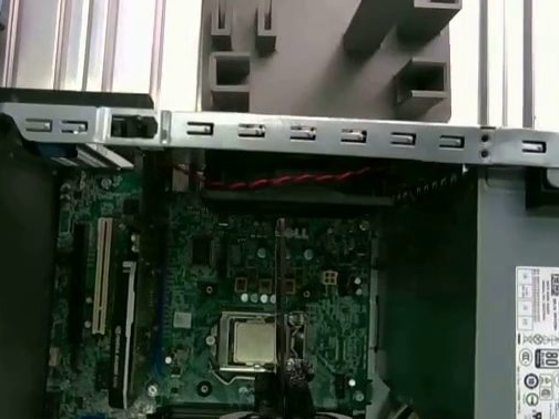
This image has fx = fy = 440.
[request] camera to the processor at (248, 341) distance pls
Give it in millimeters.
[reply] About 331 millimeters
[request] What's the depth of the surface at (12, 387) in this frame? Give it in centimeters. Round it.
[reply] About 26 centimeters
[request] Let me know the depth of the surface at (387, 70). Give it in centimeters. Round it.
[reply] About 37 centimeters
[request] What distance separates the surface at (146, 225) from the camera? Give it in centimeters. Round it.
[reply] About 28 centimeters
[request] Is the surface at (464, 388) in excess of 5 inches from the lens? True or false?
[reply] True
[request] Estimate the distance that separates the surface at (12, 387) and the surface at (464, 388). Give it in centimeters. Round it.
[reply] About 26 centimeters
